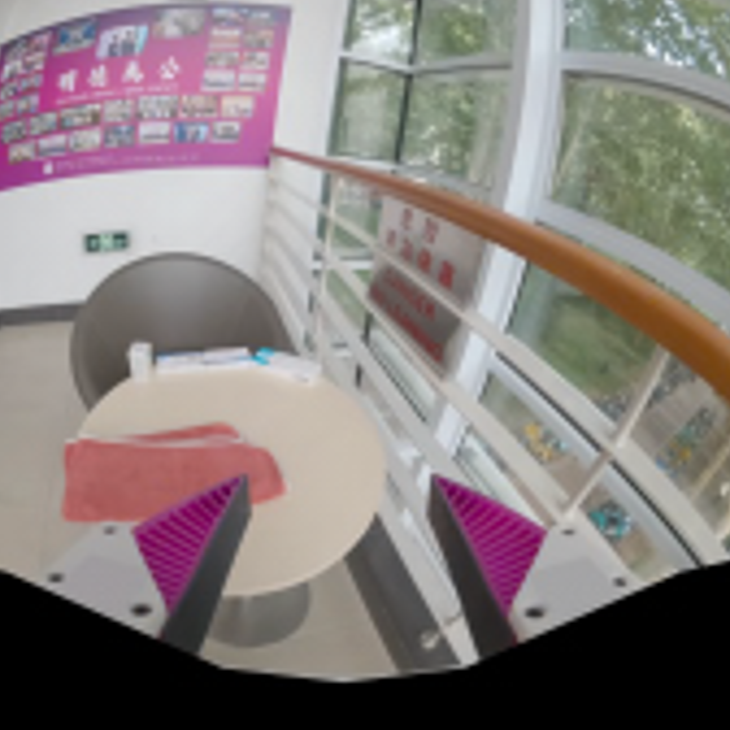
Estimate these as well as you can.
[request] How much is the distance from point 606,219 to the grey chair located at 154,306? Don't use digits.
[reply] One hundred eighty-one centimetres
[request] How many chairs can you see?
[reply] One
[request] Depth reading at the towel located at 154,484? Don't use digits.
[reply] Fifty-two centimetres
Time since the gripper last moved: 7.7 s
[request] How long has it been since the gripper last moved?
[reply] 7.7 seconds
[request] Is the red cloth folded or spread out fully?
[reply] Folded
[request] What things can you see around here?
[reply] I can see a round table, a red cloth, a grey chair, a railing, large windows, a warning sign and a purple poster.
